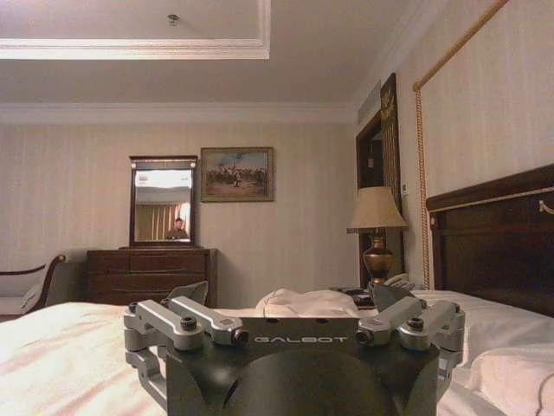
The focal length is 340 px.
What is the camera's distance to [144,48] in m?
2.744

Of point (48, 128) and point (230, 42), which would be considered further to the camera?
point (48, 128)

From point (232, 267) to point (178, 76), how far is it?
1930 millimetres

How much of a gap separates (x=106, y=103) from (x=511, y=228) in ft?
12.370

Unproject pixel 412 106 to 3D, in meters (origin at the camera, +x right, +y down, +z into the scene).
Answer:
(0.947, -0.709, 2.291)

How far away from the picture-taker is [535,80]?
1.237 metres

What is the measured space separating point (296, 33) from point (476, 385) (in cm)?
243.9

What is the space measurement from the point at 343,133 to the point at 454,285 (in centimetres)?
235.2

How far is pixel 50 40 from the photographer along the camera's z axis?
105.16 inches

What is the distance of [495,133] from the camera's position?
57.29 inches

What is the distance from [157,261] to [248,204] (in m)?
1.100

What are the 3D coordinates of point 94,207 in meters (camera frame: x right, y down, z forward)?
(-1.885, -0.029, 3.558)

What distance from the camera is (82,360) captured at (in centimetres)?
92.1

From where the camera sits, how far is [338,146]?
145.68 inches

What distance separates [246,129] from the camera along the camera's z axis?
145.22 inches

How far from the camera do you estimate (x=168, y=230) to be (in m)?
3.544

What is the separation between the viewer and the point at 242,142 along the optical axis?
367.5 cm

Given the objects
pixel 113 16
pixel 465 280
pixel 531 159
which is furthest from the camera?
pixel 113 16

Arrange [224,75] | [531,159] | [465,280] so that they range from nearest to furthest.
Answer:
1. [531,159]
2. [465,280]
3. [224,75]

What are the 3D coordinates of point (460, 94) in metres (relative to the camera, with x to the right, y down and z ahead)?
(0.959, -0.597, 1.723)

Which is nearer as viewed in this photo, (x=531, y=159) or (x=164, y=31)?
(x=531, y=159)

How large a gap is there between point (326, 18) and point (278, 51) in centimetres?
51.1
